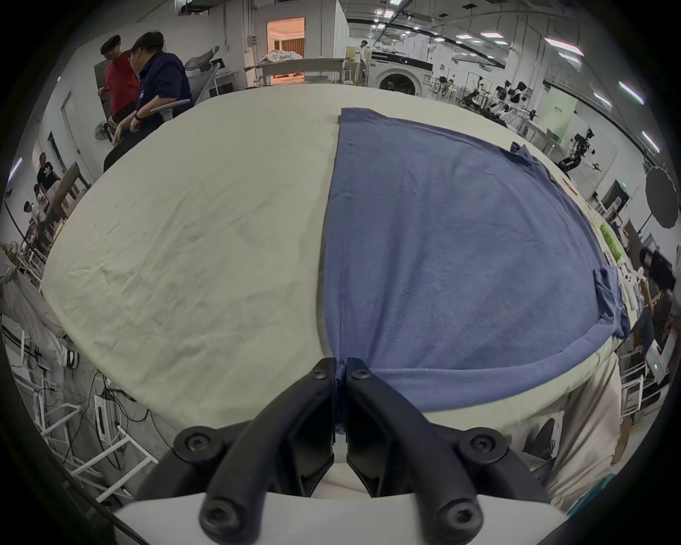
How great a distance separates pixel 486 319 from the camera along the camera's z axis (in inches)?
6.80

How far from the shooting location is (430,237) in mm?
196

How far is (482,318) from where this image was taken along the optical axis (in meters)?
0.173

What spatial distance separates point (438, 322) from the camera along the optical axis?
172mm

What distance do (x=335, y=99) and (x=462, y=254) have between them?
1.802 ft

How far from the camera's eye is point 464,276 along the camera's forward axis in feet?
0.610

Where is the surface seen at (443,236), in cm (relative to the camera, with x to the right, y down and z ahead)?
(11.1, -4.0, 19.8)

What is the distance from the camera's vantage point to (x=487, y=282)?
0.607ft

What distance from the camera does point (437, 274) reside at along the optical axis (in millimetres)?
186

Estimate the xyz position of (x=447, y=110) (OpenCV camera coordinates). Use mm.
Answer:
(415, -637, 543)

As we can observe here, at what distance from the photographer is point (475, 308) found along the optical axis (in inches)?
6.95

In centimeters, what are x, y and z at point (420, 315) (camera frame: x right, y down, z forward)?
(7.3, 4.0, 17.3)

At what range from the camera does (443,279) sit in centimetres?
18.4
